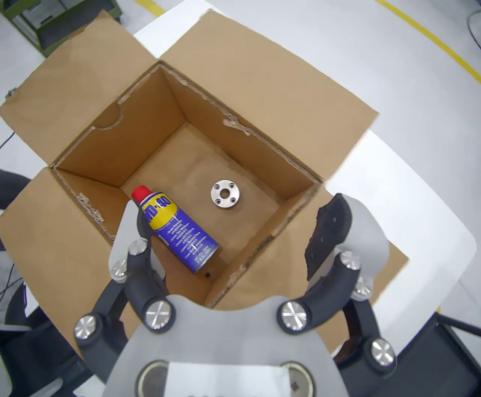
I'd like the distance from the camera to the box. A rough figure will do. Tell me briefly.
Answer: About 40 cm.
What would you say the width of the can is? A rough figure will do. Tell me briefly.
Answer: Just about 6 cm.
Checking: how far is the flange at (225,193) from the can at (176,229)? A rough figure will do. Tell me briefly.
Answer: roughly 12 cm
Can you tell me whether the flange or the can is closer to the camera? Tell me briefly.
Answer: the can
